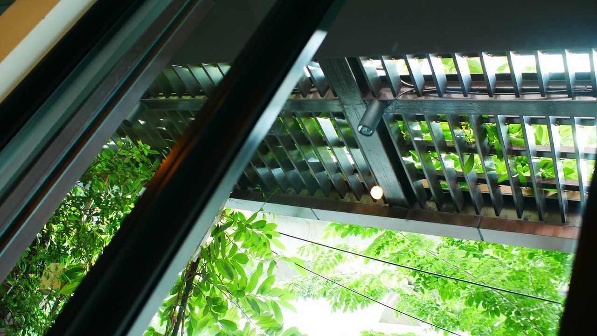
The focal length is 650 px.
What is the distance between the camera and the black cylindrical spotlight near (371,118)?
(A) 15.2 feet
(B) 9.7 feet
Answer:
B
Would the black cylindrical spotlight near (371,118) go between two walls 0.6 feet apart?
(A) Yes
(B) No
Answer:
A
